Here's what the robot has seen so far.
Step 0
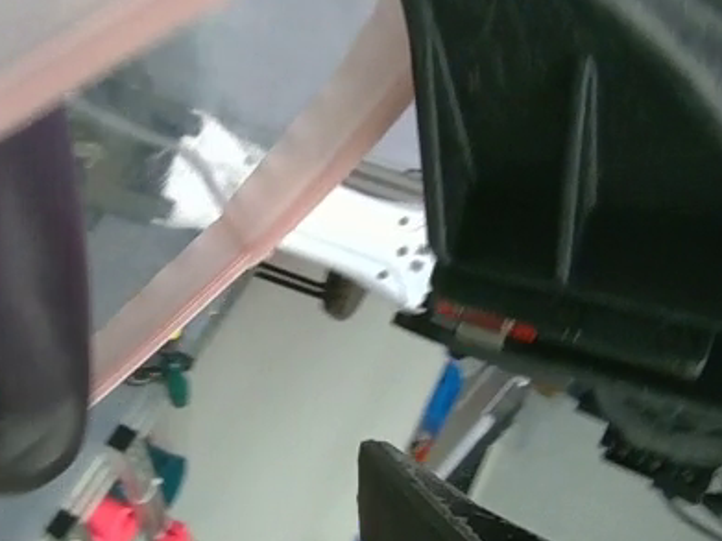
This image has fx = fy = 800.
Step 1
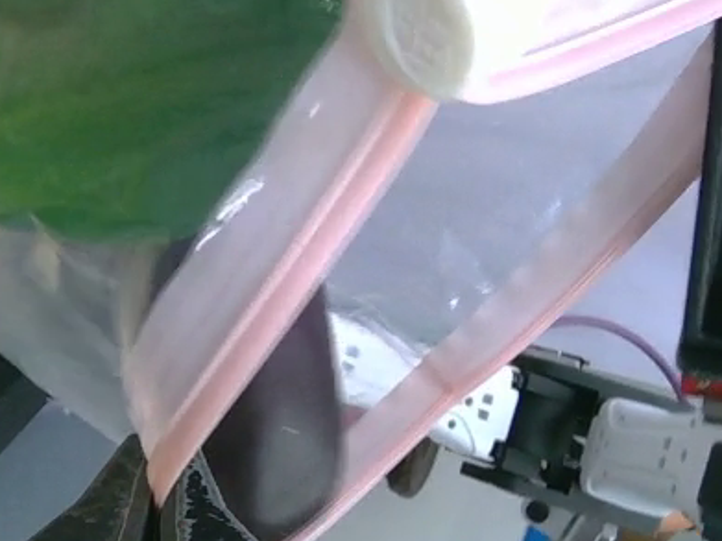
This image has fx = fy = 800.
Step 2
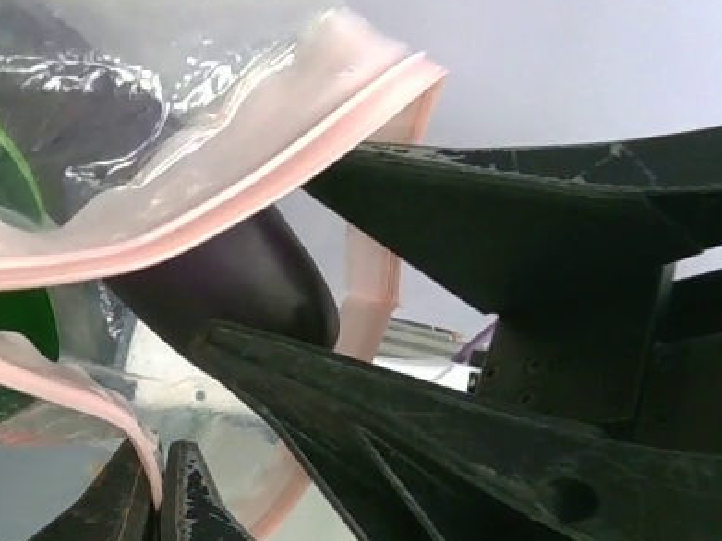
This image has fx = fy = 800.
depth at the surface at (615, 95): 60.8 centimetres
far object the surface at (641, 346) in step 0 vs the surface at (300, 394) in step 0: the surface at (300, 394) in step 0
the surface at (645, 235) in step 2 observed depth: 18.5 centimetres
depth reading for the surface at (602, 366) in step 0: 16.0 centimetres
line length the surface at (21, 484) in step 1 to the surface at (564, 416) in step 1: 36.2 centimetres
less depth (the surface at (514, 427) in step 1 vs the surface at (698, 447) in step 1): the surface at (698, 447) in step 1
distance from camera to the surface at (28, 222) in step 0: 14.0 centimetres
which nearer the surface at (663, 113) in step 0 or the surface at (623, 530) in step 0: the surface at (663, 113) in step 0
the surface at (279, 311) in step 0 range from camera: 283.1 centimetres
